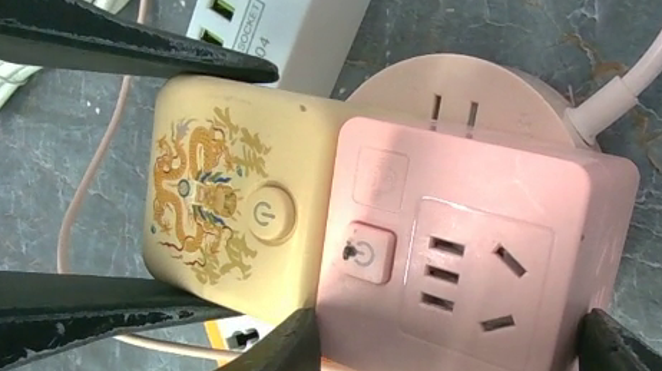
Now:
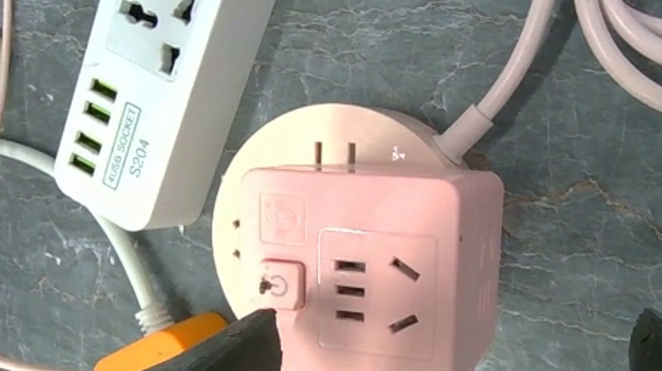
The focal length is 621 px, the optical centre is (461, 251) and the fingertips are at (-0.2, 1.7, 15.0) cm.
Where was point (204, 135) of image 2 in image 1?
[326, 38]
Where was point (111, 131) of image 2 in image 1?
[233, 27]
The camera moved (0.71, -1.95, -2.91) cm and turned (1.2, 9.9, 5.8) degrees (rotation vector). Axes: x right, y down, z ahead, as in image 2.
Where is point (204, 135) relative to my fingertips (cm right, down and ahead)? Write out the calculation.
In image 1: (326, 38)
Lens distortion: small
With the camera's turn undone = (326, 38) rotated by (-1.2, -9.9, -5.8) degrees = (188, 62)
Shift in y = 62 - 135 = -73 px
Pixels from centre = 62 - 251 = -189 px
Depth = (focal length * move down - pixels from centre * move ahead) / shift = (621 * (-1.95) - (-189) * (-2.91)) / (-73) = (-1210.95 - 549.99) / (-73) = -1760.94 / (-73) = 24.1 cm
Right of the camera = (x - centre x) * depth / focal length = (204 - 461) * 24.1 / 621 = -10.0 cm
Down from the camera = (y - centre y) * depth / focal length = (135 - 251) * 24.1 / 621 = -4.5 cm
From the fingertips = (right, down, depth) - fingertips = (-10.0, -4.5, 24.1) - (-0.2, 1.7, 15.0) = (-9.8, -6.2, 9.1) cm
Would the fingertips close on that exact spot? no
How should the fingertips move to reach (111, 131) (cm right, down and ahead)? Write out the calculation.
In image 1: (233, 27)
Lens distortion: small
With the camera's turn undone = (233, 27) rotated by (-1.2, -9.9, -5.8) degrees = (81, 54)
Shift in y = 54 - 131 = -77 px
Pixels from centre = 54 - 251 = -197 px
Depth = (focal length * move down - pixels from centre * move ahead) / shift = (621 * (-1.95) - (-197) * (-2.91)) / (-77) = (-1210.95 - 573.27) / (-77) = -1784.22 / (-77) = 23.2 cm
Right of the camera = (x - centre x) * depth / focal length = (111 - 461) * 23.2 / 621 = -13.1 cm
Down from the camera = (y - centre y) * depth / focal length = (131 - 251) * 23.2 / 621 = -4.5 cm
From the fingertips = (right, down, depth) - fingertips = (-13.1, -4.5, 23.2) - (-0.2, 1.7, 15.0) = (-12.9, -6.2, 8.2) cm
Would the fingertips close on that exact spot? no
